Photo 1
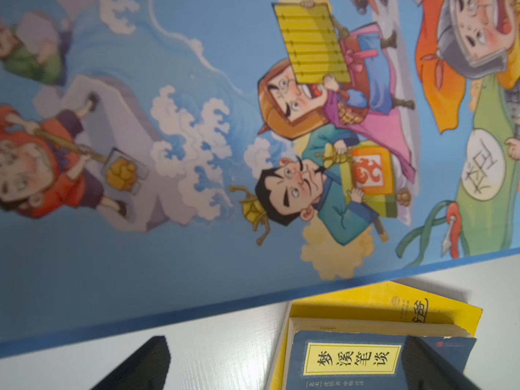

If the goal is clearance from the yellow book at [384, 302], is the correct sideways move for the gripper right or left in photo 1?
left
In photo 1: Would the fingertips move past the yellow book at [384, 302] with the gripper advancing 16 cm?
yes
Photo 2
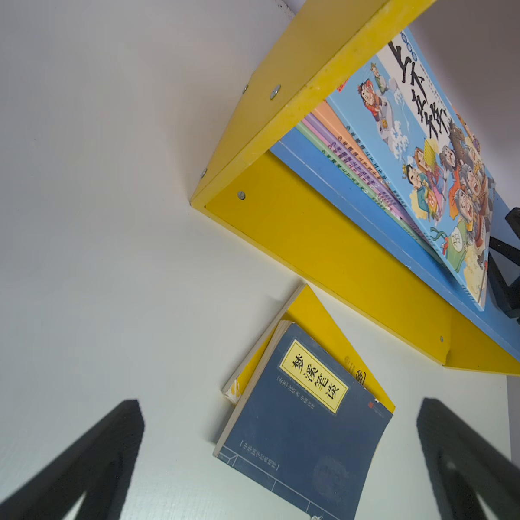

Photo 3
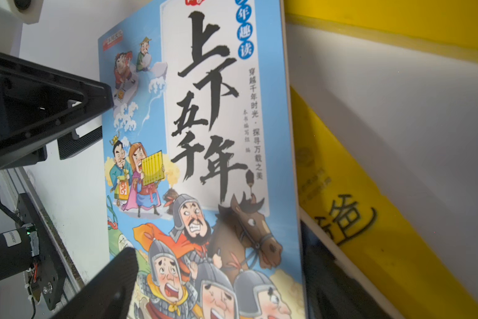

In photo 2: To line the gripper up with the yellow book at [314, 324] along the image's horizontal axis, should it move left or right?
right
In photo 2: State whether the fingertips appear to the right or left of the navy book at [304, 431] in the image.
left
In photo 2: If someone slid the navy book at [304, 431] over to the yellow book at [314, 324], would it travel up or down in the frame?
up
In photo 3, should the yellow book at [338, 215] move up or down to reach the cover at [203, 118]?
up
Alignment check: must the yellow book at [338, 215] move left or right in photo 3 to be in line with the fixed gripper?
left
